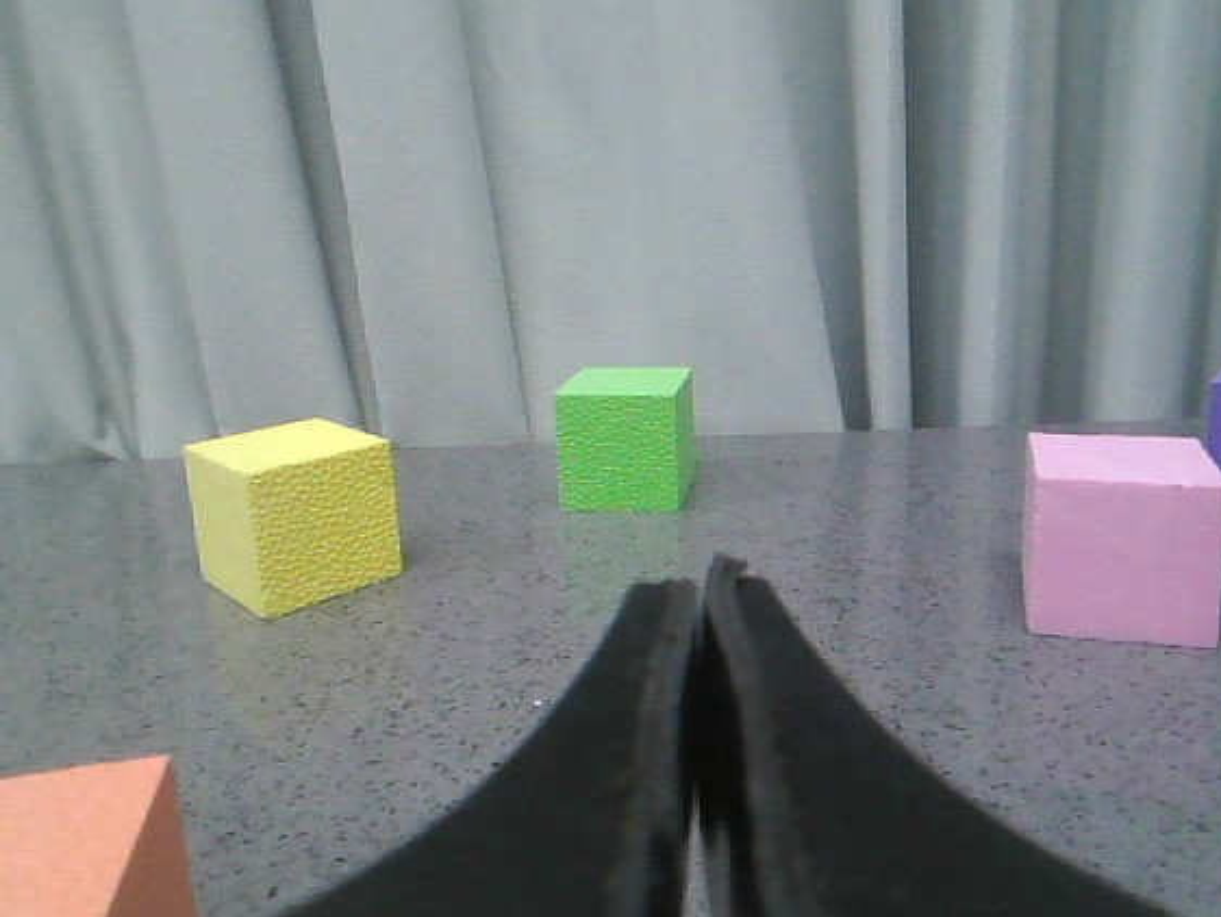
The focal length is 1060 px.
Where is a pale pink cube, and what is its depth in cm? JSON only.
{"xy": [1126, 513], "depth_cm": 36.7}
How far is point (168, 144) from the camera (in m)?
0.60
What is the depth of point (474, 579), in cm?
45.1
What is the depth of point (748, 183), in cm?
63.1
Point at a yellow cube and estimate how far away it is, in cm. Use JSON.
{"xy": [296, 516], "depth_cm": 41.9}
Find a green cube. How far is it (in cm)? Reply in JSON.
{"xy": [624, 418], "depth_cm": 51.4}
